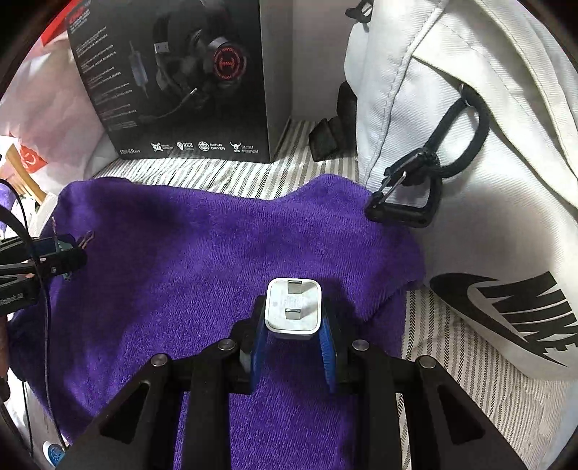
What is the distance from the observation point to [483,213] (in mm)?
61

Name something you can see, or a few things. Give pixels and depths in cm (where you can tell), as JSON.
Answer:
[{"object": "white Nike bag", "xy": [500, 205]}, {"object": "white plug", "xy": [293, 308], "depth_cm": 10.1}]

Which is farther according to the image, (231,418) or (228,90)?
(228,90)

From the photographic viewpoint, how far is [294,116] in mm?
233

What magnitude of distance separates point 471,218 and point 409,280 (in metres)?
0.042

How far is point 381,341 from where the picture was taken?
95 mm

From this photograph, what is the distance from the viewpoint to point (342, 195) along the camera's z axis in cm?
12.2

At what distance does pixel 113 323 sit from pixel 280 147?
217mm

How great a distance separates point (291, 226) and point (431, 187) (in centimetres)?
7.5

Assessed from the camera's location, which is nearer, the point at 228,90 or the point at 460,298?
the point at 460,298

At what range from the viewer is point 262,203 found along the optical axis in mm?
123

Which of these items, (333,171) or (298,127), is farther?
(298,127)

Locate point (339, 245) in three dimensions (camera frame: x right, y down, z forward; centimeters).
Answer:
(2.5, -0.1, 11.9)

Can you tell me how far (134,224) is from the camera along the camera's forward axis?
149mm

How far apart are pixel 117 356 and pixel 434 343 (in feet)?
0.715

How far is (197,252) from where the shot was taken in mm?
142

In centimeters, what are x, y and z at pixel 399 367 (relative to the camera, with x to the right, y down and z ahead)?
(3.8, 4.4, 6.6)

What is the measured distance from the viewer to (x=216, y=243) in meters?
0.140
